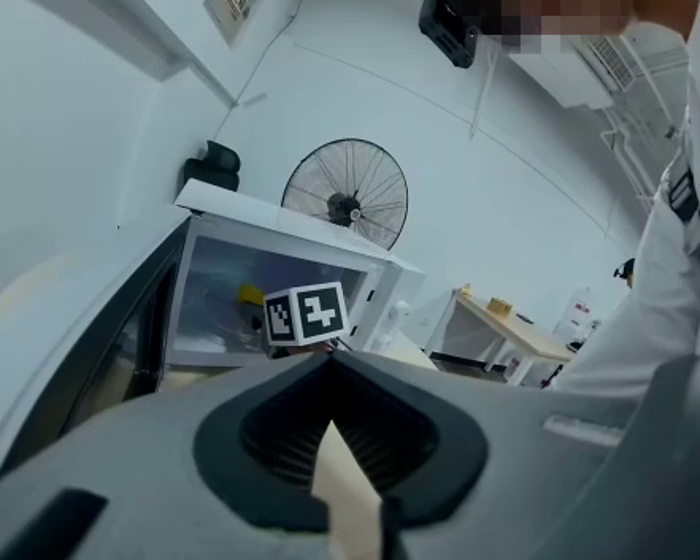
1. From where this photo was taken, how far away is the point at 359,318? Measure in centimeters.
46.8 centimeters
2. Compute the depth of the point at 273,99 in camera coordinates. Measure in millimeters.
1379 millimeters
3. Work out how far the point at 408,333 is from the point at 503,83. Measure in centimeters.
253.2 centimeters
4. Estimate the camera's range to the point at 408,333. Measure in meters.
2.298 meters
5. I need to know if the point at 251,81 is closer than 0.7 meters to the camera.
No
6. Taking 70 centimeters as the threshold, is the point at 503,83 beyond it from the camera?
Yes
